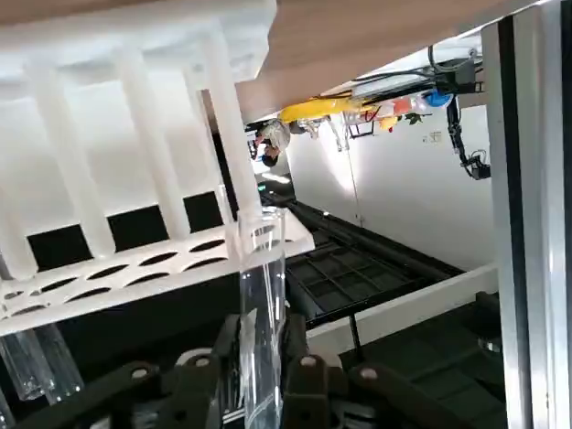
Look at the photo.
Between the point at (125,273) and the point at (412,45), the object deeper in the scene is the point at (412,45).
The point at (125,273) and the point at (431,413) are 15 cm apart.
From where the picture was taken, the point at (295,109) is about 77 cm away.
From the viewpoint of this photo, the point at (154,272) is 17 cm away.
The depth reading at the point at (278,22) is 15 cm.
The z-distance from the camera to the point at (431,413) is 8 cm.
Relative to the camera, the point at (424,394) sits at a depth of 9 cm.
